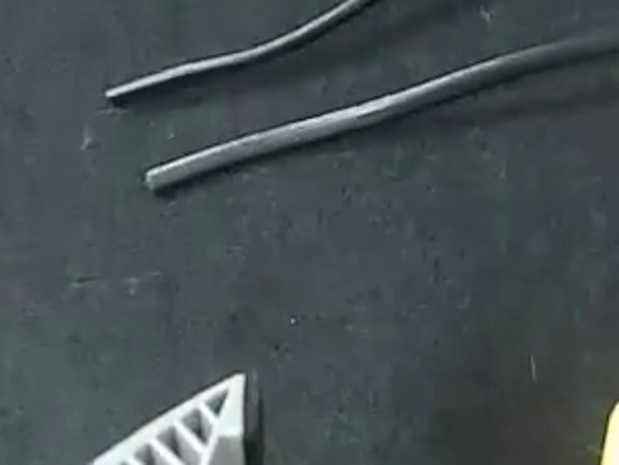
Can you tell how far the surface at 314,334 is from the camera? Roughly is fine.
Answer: About 18 cm from the camera.
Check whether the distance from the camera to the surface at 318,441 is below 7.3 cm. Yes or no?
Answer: no
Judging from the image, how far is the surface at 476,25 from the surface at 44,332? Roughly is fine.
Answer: Close to 11 cm.
